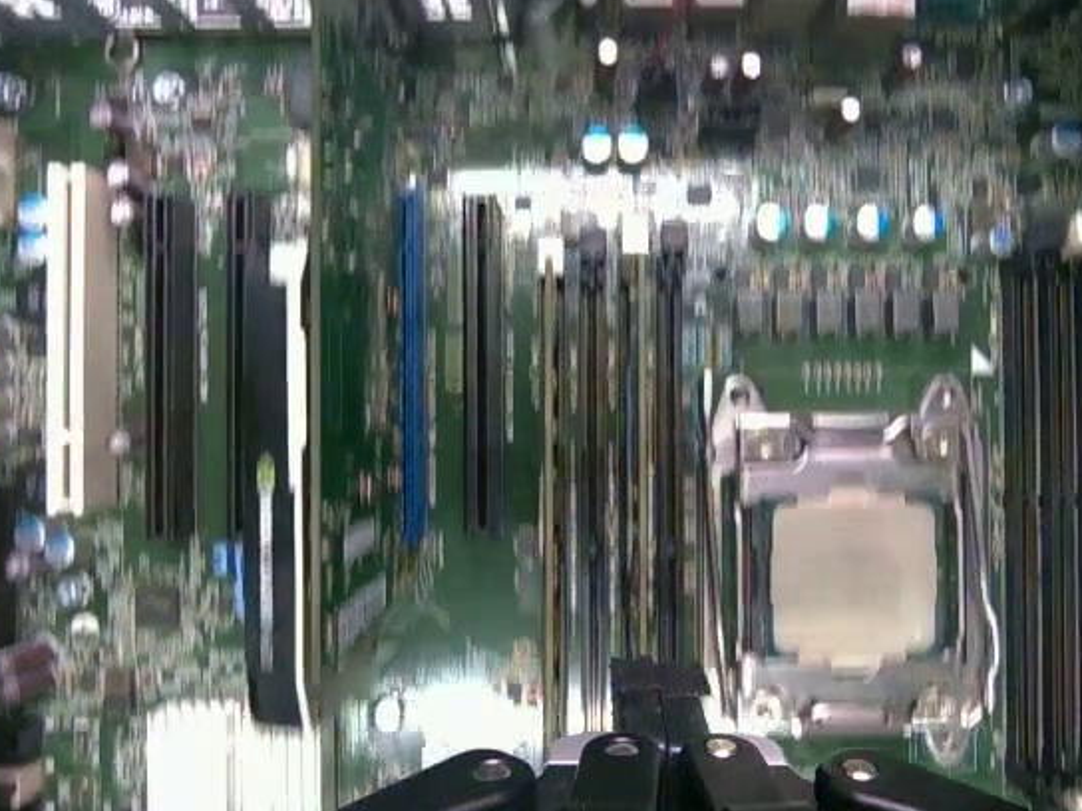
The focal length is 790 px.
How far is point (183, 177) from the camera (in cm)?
20.8
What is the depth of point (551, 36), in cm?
21.2
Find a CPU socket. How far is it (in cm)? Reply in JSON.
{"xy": [850, 515], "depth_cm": 20.4}
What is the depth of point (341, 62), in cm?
14.9
